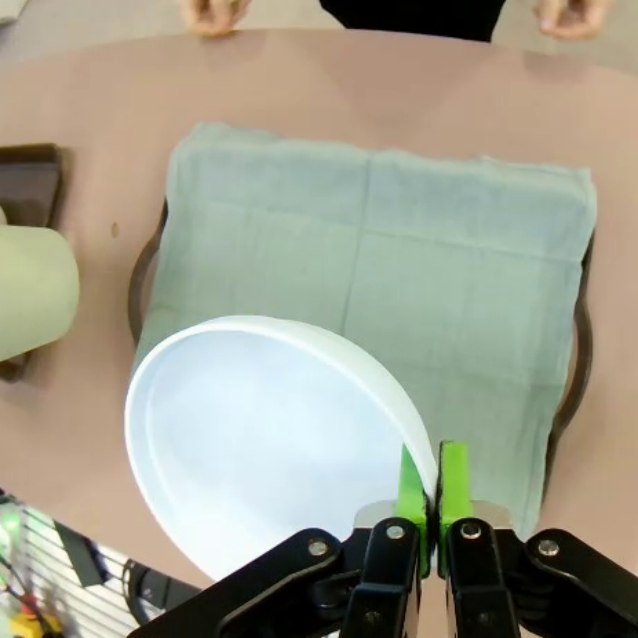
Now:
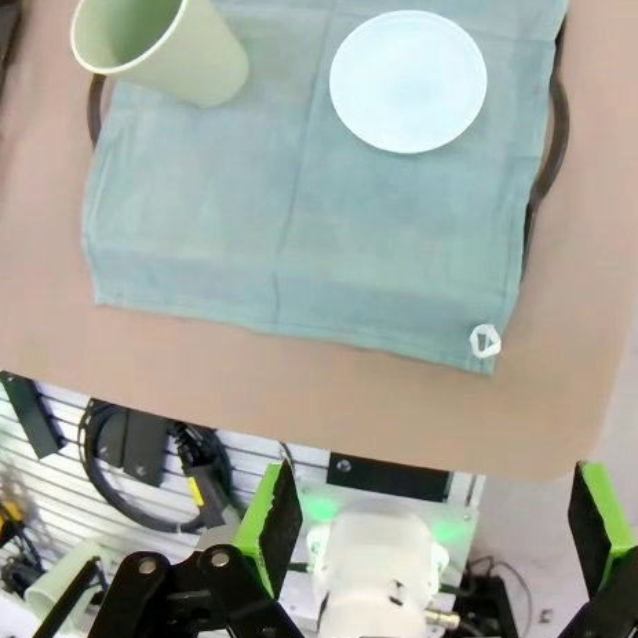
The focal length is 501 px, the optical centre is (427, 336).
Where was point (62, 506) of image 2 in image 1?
[103, 629]
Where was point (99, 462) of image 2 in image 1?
[142, 601]
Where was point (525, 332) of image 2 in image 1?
hidden
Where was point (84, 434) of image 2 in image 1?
[129, 574]
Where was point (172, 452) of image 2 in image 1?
hidden
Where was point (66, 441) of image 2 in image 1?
[111, 576]
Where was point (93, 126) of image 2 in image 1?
[135, 325]
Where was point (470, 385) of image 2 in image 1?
hidden
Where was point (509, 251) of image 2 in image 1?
[531, 475]
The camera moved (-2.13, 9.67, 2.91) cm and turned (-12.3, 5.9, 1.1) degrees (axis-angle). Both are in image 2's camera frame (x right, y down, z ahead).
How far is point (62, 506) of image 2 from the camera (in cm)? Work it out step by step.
Same point in image 1: (103, 629)
Lens distortion: too large to triangulate
Estimated depth ≈ 62.1 cm
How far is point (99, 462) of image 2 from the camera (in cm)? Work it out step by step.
Same point in image 1: (142, 601)
Lens distortion: too large to triangulate
Estimated depth ≈ 59.7 cm
